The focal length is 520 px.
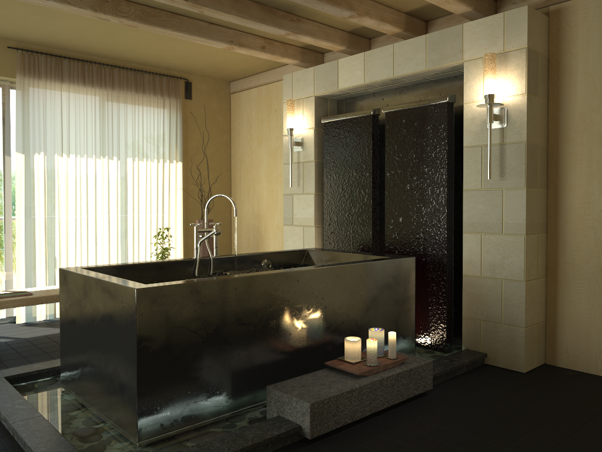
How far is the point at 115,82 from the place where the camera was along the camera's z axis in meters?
5.48

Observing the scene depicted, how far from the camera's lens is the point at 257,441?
90.9 inches

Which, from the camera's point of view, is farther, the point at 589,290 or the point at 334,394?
the point at 589,290

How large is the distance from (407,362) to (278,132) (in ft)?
11.2

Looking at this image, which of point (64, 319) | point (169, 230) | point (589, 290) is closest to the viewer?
point (64, 319)

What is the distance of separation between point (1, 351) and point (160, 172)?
2.50 metres

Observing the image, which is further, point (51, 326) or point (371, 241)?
point (51, 326)

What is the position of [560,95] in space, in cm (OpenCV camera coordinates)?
(178, -84, 358)

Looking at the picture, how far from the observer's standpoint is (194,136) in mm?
6165

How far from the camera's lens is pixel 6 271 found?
4999 mm

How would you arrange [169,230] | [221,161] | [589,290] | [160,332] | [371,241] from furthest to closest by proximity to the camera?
1. [221,161]
2. [169,230]
3. [371,241]
4. [589,290]
5. [160,332]

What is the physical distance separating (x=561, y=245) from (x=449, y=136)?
1.10 metres

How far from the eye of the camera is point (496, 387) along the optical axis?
10.5ft

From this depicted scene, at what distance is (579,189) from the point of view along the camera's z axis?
350 centimetres

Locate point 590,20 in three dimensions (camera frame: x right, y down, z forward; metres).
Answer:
(1.90, -1.30, 3.43)

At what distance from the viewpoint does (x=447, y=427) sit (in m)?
2.64

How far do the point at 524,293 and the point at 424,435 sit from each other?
1.38 m

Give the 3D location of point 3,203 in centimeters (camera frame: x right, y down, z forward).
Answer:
(-284, -14, 498)

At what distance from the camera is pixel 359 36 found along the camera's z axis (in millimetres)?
4724

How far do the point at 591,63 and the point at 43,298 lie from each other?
173 inches

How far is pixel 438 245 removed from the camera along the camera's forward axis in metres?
3.96

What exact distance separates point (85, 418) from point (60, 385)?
2.06 feet

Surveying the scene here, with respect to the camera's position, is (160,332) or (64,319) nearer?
(160,332)
